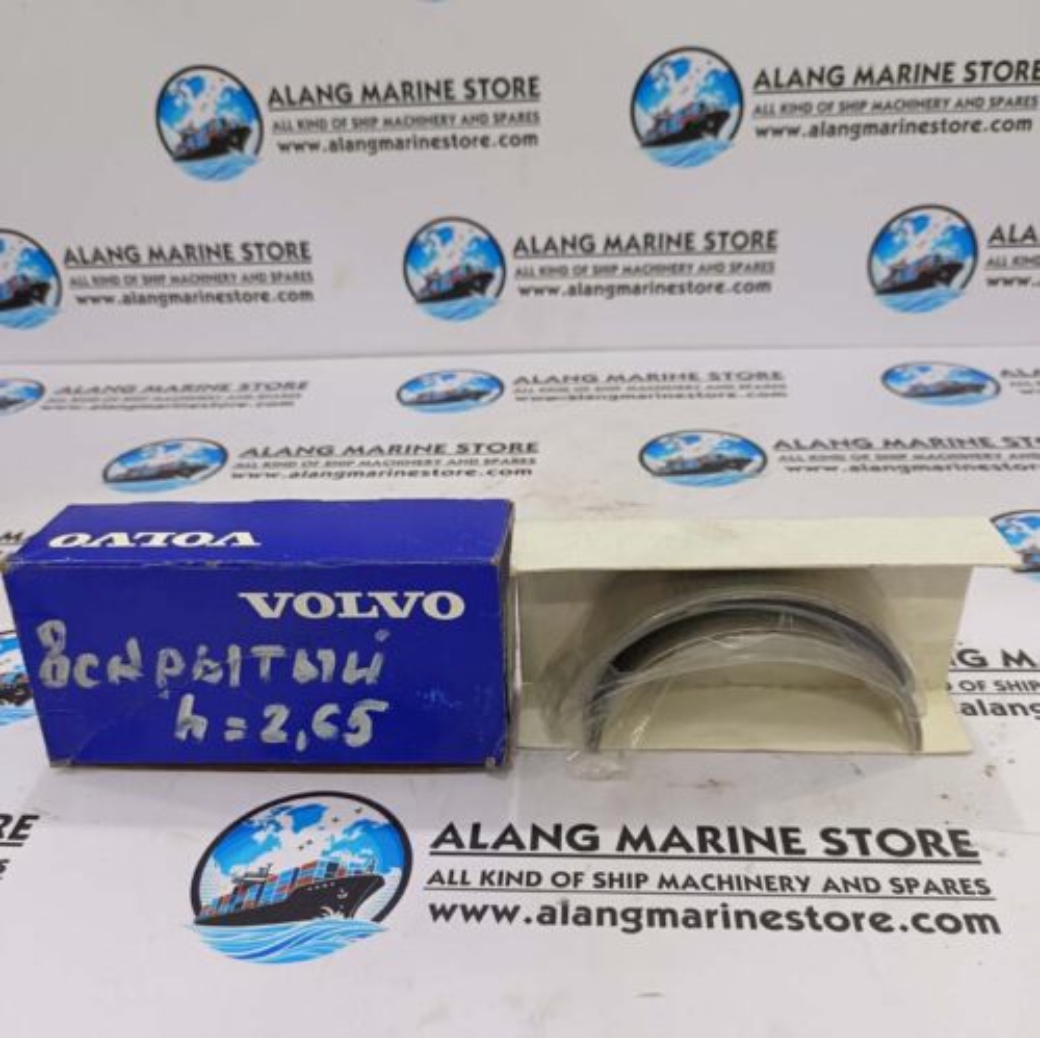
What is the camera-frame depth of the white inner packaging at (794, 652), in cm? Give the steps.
Edges: (517, 566), (1015, 566)
Real span parallel to the image plane ≈ 16.6 cm
Apparent span = 1015 - 517 = 498 px
Focal length ≈ 1000 px
Distance = focal length · real span / apparent span = 1000 · 16.6 / 498 = 33.3 cm
